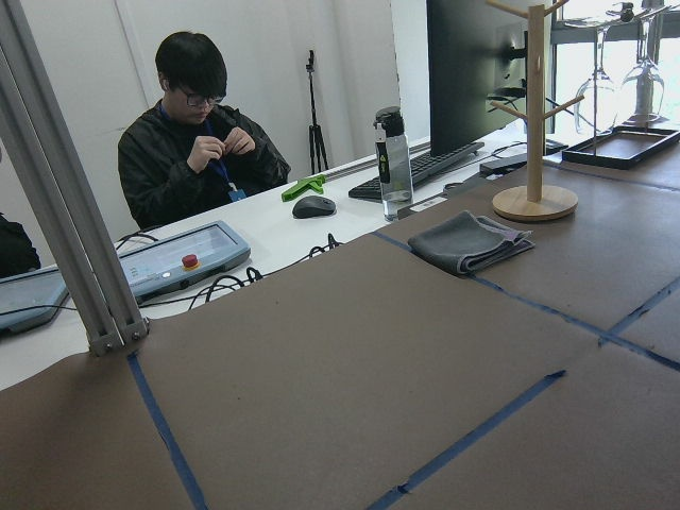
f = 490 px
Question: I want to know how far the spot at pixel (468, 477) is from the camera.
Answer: Its depth is about 14.7in.

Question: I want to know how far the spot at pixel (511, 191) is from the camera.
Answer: Its depth is about 32.8in.

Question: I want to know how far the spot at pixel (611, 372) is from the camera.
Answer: Its depth is about 17.5in.

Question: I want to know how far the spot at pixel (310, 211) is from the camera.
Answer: Its depth is about 46.9in.

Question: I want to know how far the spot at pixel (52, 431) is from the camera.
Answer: Its depth is about 19.5in.

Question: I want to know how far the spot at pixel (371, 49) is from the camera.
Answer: Its depth is about 88.7in.

